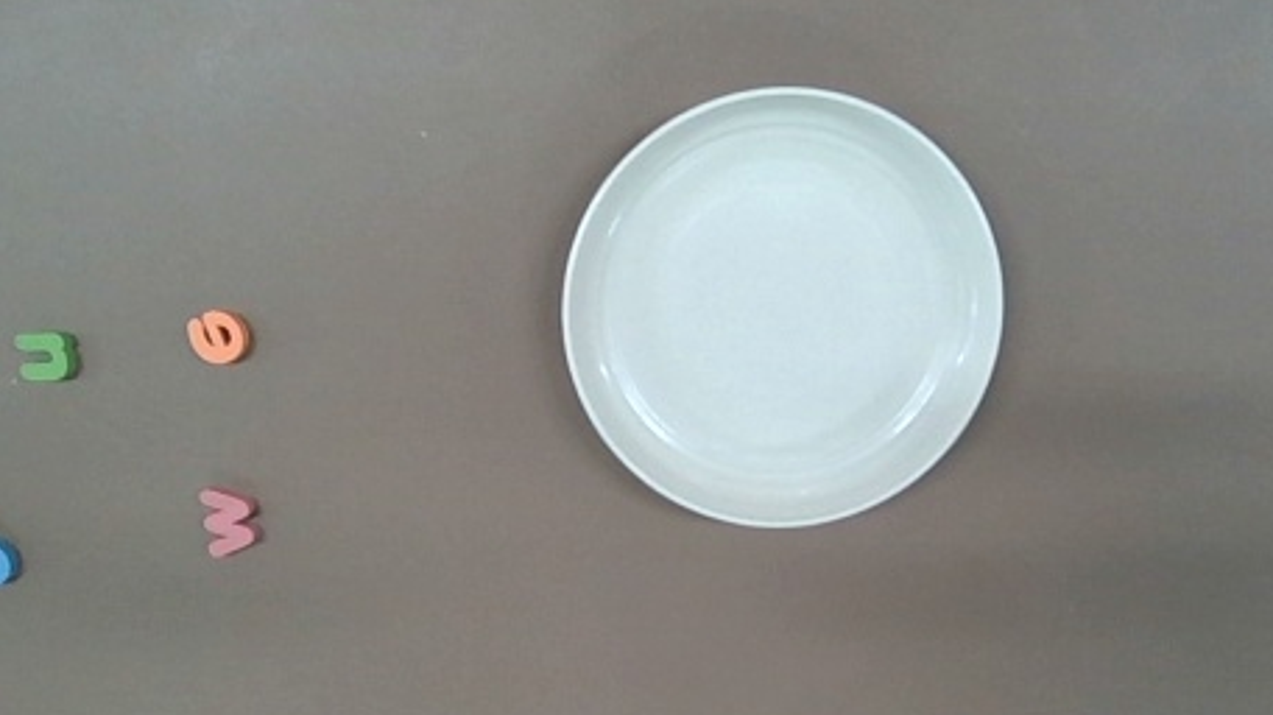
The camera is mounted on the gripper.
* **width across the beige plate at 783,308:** 19.8 cm
